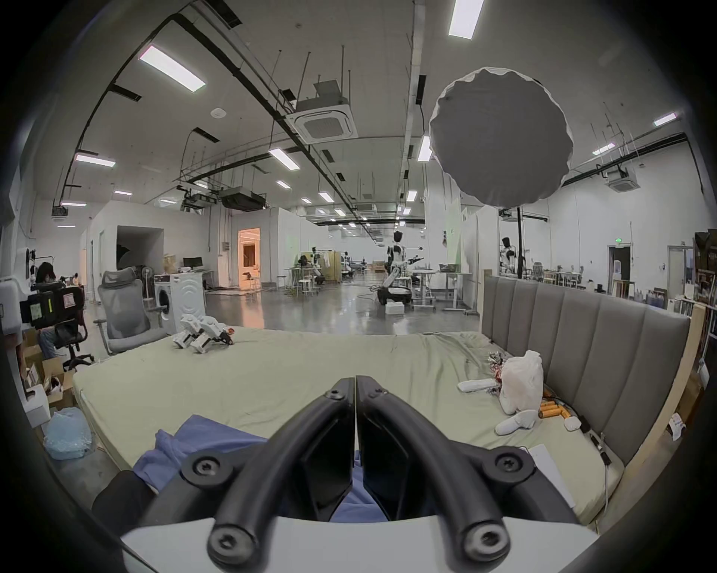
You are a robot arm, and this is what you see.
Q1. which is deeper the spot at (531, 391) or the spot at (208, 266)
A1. The spot at (208, 266)

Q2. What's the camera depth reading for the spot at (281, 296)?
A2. 5.79 meters

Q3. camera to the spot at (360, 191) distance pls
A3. 8.02 meters

